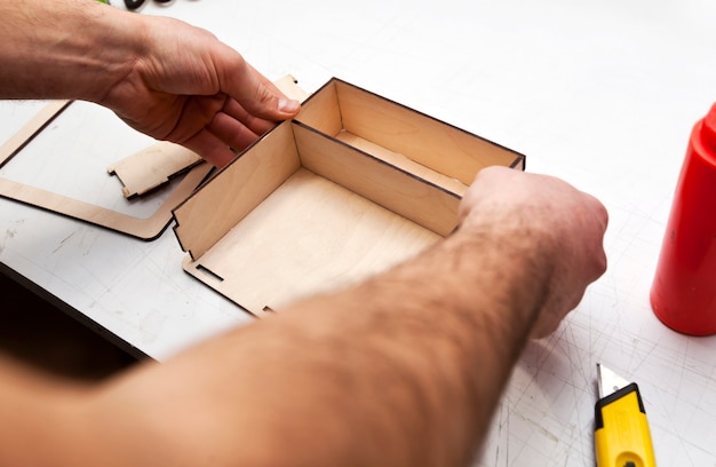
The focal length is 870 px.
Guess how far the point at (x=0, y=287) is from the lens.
80.2 centimeters
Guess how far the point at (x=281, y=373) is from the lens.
37.8 centimeters
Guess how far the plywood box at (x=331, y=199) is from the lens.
65.5 centimeters
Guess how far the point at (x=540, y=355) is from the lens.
54.4 centimeters
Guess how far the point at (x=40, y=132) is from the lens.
72.9 centimeters
